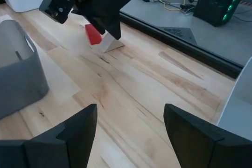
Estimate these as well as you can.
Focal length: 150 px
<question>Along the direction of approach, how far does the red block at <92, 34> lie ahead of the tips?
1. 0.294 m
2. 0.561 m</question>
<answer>1</answer>
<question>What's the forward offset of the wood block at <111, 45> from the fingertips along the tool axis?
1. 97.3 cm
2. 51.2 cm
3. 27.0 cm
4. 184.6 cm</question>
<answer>3</answer>
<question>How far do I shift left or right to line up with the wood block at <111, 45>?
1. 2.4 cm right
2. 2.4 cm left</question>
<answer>2</answer>
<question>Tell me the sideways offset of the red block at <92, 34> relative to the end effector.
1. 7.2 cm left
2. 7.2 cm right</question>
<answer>1</answer>
